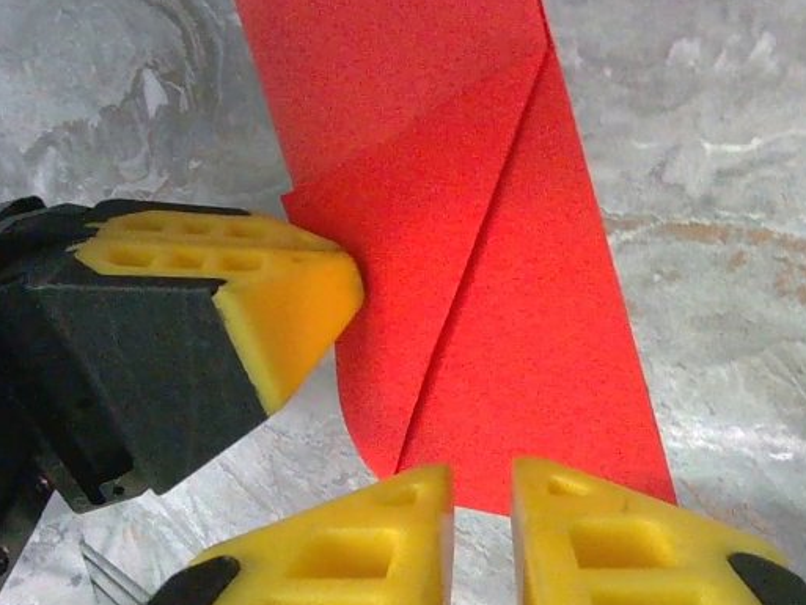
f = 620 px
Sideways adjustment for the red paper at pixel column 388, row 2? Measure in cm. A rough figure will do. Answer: 2 centimeters left
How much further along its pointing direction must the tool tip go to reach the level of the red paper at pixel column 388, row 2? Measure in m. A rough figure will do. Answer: approximately 0.08 meters
